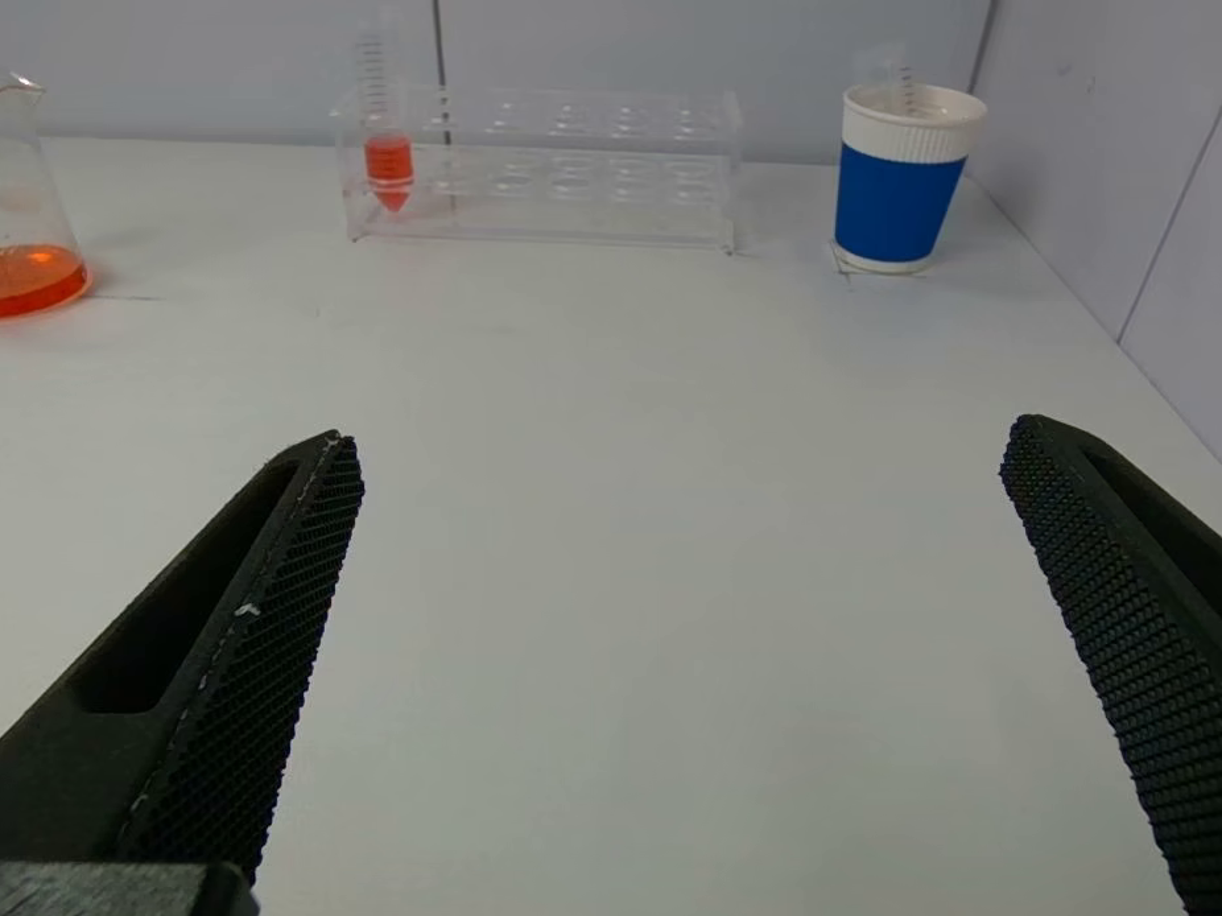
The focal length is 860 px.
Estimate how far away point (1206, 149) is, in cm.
38.4
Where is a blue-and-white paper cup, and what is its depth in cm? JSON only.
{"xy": [905, 149], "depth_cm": 45.4}
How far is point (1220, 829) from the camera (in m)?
0.078
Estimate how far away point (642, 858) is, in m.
0.222
